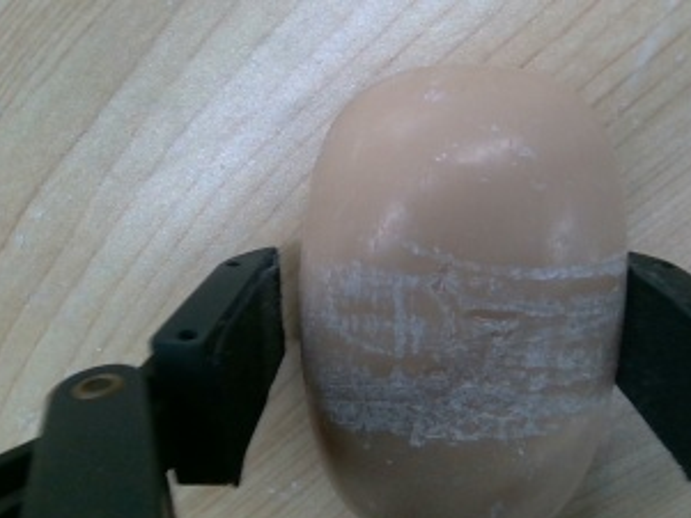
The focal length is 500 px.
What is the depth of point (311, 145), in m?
0.099
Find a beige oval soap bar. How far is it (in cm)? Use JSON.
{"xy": [462, 273], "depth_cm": 6.8}
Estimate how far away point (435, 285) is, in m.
0.069
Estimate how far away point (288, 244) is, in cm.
10.5
